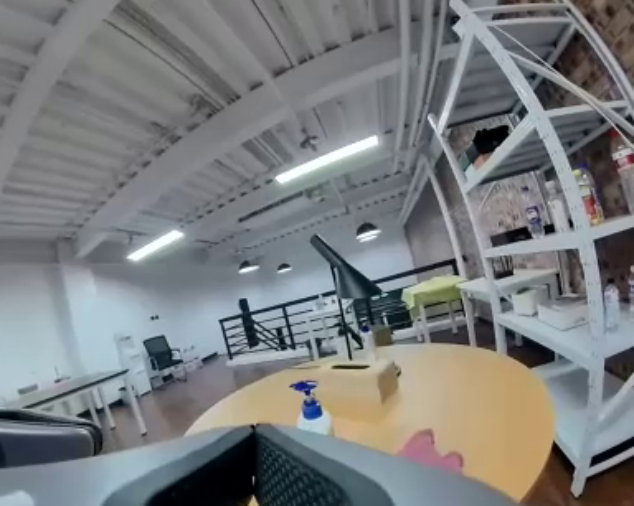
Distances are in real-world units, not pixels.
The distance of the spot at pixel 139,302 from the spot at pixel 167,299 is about 74cm.
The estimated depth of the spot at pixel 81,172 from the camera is 197cm.
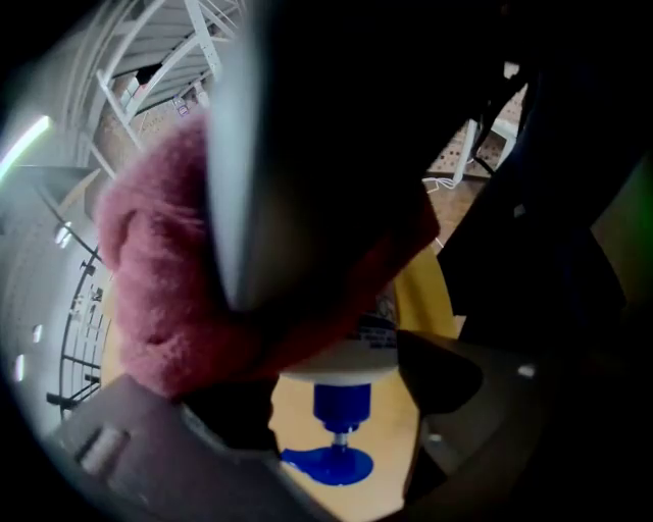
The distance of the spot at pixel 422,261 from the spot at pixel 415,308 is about 5cm.
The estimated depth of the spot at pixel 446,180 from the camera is 124cm.
